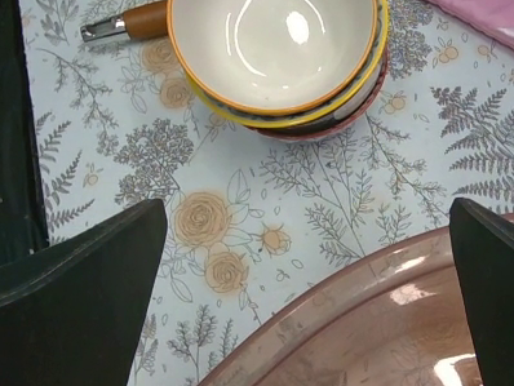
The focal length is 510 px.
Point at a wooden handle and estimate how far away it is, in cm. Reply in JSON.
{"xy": [145, 21], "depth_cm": 39.8}
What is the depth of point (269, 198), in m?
0.35
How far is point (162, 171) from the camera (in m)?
0.37
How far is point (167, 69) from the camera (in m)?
0.41
